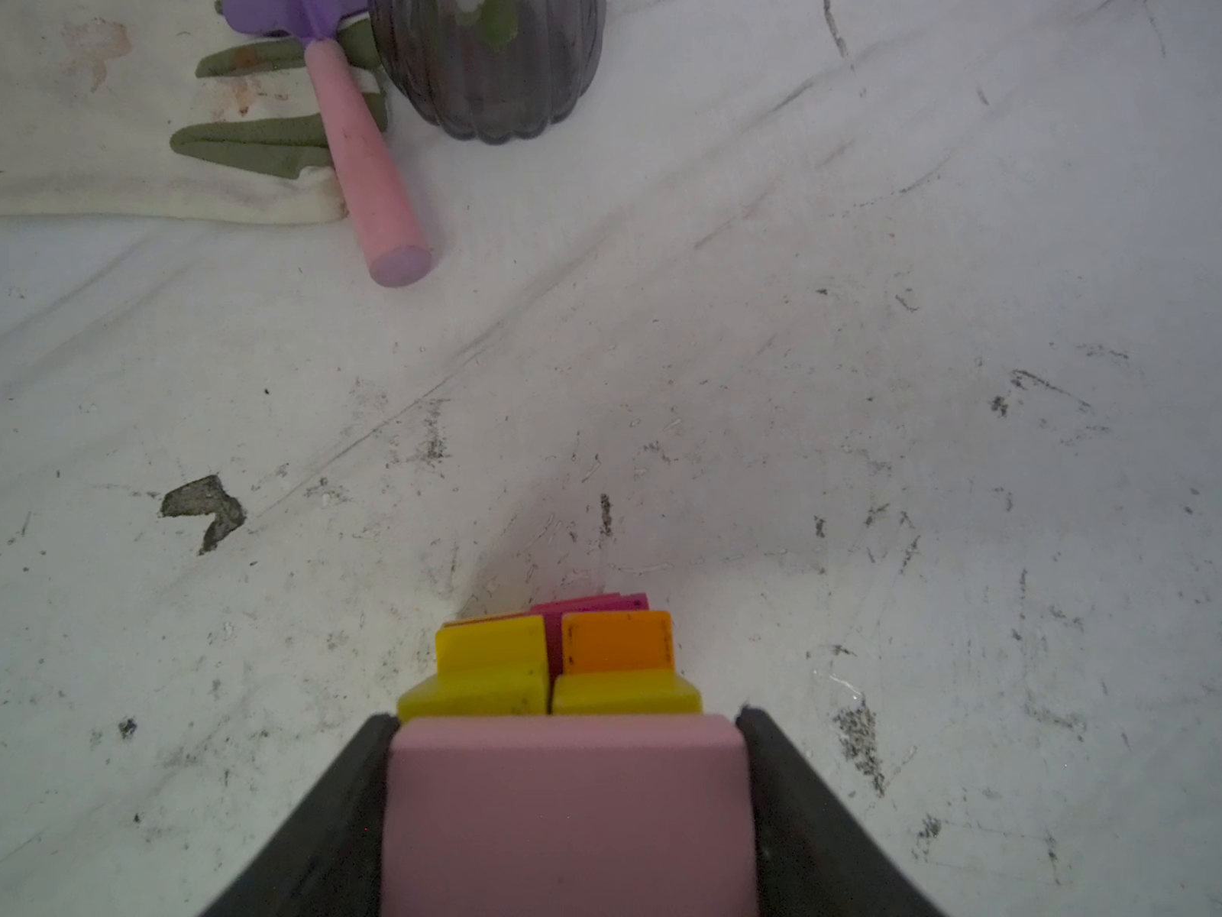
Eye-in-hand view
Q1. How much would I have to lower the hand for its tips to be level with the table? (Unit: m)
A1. 0.097

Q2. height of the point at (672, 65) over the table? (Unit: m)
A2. 0.000

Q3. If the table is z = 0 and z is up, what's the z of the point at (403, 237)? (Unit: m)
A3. 0.023

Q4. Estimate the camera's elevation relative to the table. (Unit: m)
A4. 0.201

